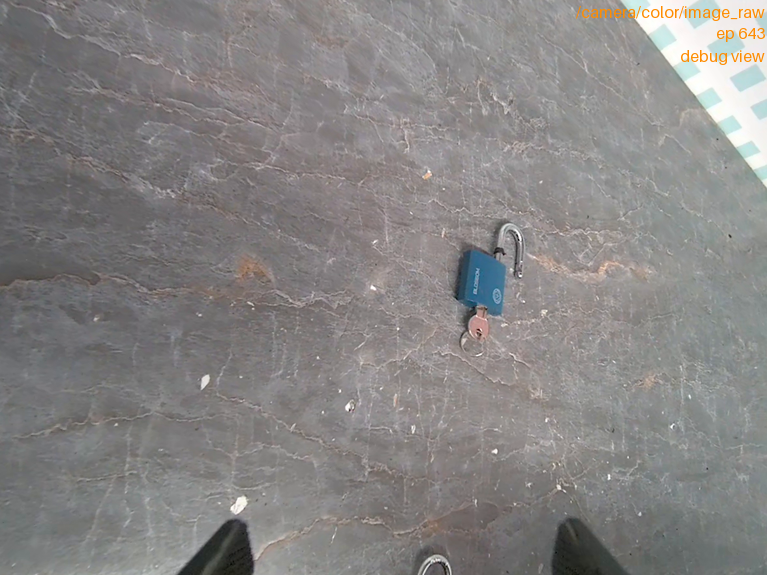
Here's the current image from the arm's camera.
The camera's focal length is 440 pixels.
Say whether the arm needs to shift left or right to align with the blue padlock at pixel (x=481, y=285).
Right

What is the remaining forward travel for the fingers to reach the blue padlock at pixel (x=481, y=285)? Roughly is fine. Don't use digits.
Two hundred thirteen millimetres

